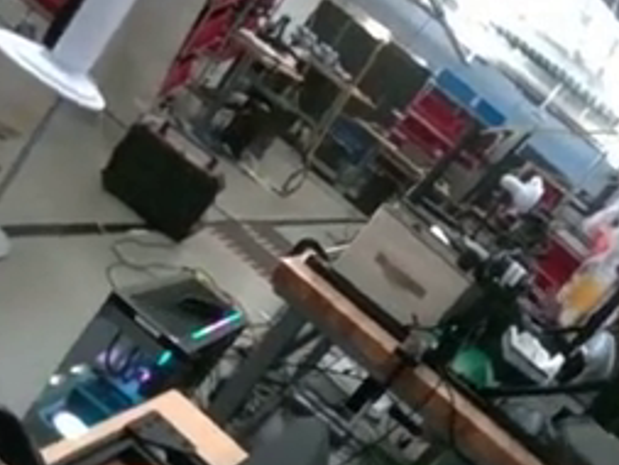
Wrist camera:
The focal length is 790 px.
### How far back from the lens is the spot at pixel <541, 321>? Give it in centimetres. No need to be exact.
204 centimetres

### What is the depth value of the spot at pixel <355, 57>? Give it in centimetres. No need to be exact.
567 centimetres

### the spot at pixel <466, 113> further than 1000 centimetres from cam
No

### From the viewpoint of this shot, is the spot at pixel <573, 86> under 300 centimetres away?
No

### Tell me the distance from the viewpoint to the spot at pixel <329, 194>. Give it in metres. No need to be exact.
5.82 metres

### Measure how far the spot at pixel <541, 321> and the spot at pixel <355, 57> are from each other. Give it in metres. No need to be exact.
3.91 metres

